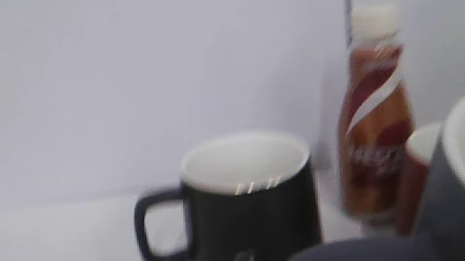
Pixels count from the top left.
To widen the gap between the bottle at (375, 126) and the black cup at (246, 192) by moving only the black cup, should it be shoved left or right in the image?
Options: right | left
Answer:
left
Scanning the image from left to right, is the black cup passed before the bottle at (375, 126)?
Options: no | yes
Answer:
yes
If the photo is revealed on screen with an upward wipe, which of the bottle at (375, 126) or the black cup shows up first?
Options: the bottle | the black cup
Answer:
the black cup
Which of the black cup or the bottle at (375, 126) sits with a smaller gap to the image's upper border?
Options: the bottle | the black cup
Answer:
the bottle
